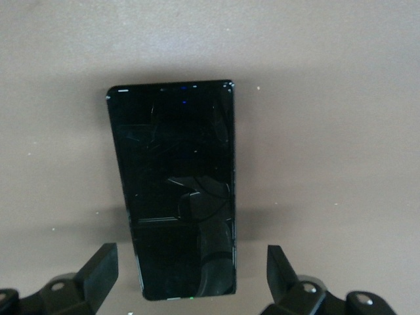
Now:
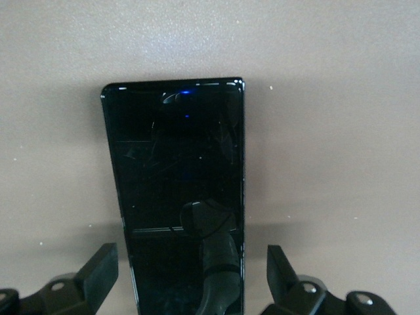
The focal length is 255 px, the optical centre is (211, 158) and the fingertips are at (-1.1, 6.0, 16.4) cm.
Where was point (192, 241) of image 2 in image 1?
[190, 228]
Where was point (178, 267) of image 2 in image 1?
[176, 249]
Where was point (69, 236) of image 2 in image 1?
[78, 222]
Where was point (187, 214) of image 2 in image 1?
[184, 205]
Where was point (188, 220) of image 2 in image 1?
[185, 210]
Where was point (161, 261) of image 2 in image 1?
[161, 243]
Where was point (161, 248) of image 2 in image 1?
[161, 232]
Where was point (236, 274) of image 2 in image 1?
[231, 261]
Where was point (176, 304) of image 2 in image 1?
[175, 281]
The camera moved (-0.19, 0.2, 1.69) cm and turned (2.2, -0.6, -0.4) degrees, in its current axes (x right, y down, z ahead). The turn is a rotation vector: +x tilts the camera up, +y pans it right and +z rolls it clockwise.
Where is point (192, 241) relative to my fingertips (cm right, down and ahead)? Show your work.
In image 1: (190, 228)
Lens distortion: small
With the camera's turn undone = (190, 228) rotated by (-2.2, 0.6, 0.4) degrees = (192, 238)
Parallax in y = 238 - 241 = -3 px, too small to triangulate
Estimated depth: about 15.0 cm
Right of the camera = (x - centre x) * depth / focal length = (192 - 211) * 15.0 / 255 = -1.1 cm
Down from the camera = (y - centre y) * depth / focal length = (241 - 158) * 15.0 / 255 = 4.9 cm
From the fingertips = (right, down, depth) - fingertips = (-1.1, 4.9, 15.0) - (-1.1, 6.0, 16.4) = (0.0, -1.1, -1.4) cm
Would the fingertips close on that exact spot? maybe
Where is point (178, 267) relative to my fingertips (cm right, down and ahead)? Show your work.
In image 1: (176, 249)
Lens distortion: small
With the camera's turn undone = (176, 249) rotated by (-2.2, 0.6, 0.4) degrees = (178, 260)
Parallax in y = 260 - 267 = -7 px, too small to triangulate
Estimated depth: about 15.5 cm
Right of the camera = (x - centre x) * depth / focal length = (178 - 211) * 15.5 / 255 = -2.0 cm
Down from the camera = (y - centre y) * depth / focal length = (267 - 158) * 15.5 / 255 = 6.6 cm
From the fingertips = (right, down, depth) - fingertips = (-2.0, 6.6, 15.5) - (-1.1, 6.0, 16.4) = (-0.9, 0.6, -0.9) cm
Would the fingertips close on that exact spot? yes
